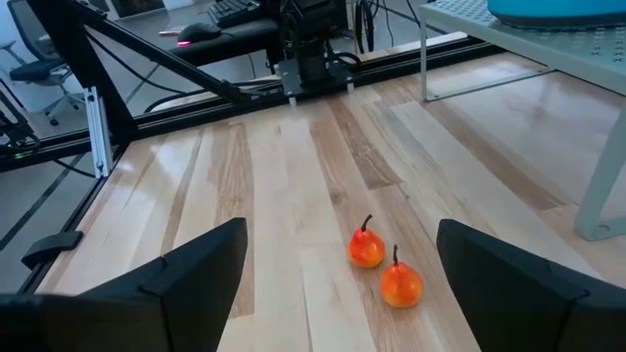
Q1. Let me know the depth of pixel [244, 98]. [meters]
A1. 0.576 m

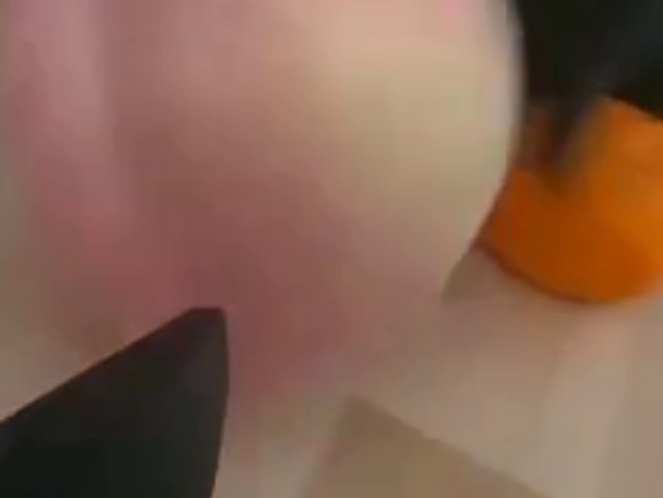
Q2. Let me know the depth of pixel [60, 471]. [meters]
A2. 0.068 m

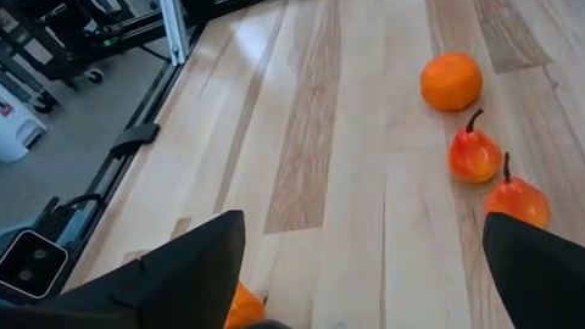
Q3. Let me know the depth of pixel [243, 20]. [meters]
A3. 0.564 m

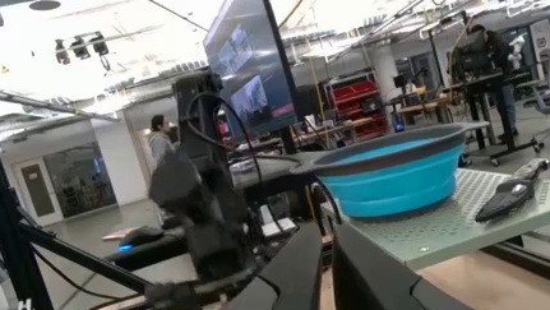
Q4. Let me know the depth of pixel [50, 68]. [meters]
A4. 4.239 m

